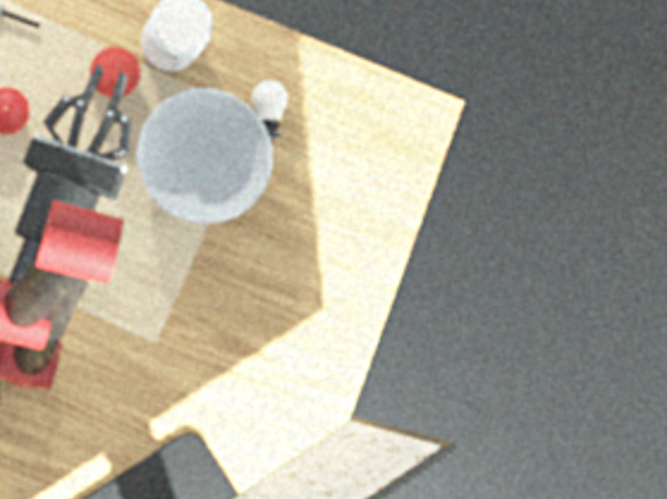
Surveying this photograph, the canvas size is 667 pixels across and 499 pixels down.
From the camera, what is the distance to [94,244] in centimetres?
103.9

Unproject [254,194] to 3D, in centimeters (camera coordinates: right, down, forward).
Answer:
(-9.6, -6.7, 160.2)

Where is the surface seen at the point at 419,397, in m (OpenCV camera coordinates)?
(0.150, 0.265, 2.416)

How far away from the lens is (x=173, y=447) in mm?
1606

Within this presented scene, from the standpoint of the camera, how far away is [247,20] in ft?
5.481

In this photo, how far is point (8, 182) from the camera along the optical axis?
62.15 inches

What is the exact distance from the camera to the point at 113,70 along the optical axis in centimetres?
156.2

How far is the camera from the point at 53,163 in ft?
4.035

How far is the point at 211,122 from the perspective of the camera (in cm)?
163.8

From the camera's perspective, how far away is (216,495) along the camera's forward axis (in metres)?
1.617

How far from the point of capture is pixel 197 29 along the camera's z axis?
5.026 ft

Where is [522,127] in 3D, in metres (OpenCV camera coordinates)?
(0.344, -0.227, 2.497)
